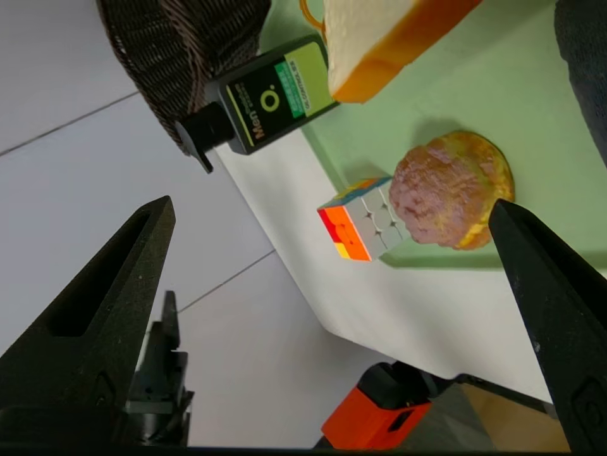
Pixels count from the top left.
Were the two exactly the same model, which would appear tinier in this gripper's view, the white bread slice at pixel column 380, row 30 or the round brown bun at pixel column 451, row 182? -> The round brown bun
If the round brown bun at pixel column 451, row 182 were dragged vertically to the bottom of the photo, would the bottom-right quarter contain it? -> Yes
Along the image's horizontal, which way should someone push the round brown bun at pixel column 451, row 182 to move it toward the dark bottle at pixel column 265, row 97, right or left? -> Left
In OpenGL-style texture coordinates with v = 0 at the bottom of the image, which has the greater v, the round brown bun at pixel column 451, row 182 or the dark bottle at pixel column 265, row 97? -> The dark bottle
If the dark bottle at pixel column 265, row 97 were moved to exactly where the white bread slice at pixel column 380, row 30 is, would it look smaller in the photo? -> No
Which direction, as seen by the camera, would carry the dark bottle at pixel column 265, row 97 toward the white bread slice at pixel column 380, row 30 rather than away from it: left or right? -> Right
